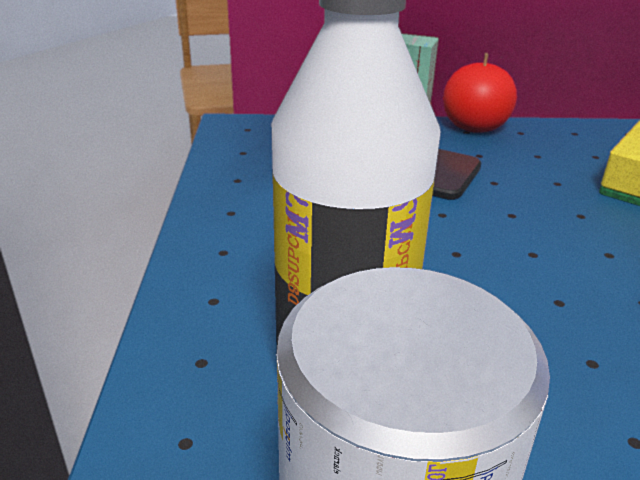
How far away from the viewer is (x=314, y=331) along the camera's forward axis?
173 millimetres

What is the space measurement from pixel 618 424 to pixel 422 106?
17.8cm

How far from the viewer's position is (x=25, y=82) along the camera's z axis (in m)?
3.410

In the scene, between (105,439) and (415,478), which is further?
(105,439)

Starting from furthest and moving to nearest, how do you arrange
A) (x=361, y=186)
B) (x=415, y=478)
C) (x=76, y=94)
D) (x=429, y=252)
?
(x=76, y=94), (x=429, y=252), (x=361, y=186), (x=415, y=478)

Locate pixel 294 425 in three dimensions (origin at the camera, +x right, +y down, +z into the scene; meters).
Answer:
(-0.007, 0.048, 0.163)

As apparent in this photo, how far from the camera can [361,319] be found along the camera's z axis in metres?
0.178

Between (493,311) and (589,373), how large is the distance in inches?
6.54

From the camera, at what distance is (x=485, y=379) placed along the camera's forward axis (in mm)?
159

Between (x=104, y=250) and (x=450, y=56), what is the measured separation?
1483 millimetres

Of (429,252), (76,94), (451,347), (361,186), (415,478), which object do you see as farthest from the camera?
(76,94)

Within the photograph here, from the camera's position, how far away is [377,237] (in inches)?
9.18

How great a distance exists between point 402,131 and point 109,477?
0.183 meters

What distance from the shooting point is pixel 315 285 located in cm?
24.8

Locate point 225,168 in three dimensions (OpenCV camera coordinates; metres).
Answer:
(-0.076, -0.057, 0.502)

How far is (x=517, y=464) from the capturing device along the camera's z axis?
0.159m

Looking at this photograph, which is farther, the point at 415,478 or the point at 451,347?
the point at 451,347

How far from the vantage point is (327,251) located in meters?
0.237

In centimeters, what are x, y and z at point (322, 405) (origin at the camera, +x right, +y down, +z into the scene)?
(0.1, 4.0, 15.2)

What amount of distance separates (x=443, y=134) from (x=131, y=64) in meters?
3.502

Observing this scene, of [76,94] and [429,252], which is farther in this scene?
[76,94]

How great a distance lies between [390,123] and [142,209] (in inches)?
85.79

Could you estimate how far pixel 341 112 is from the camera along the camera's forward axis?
215 mm
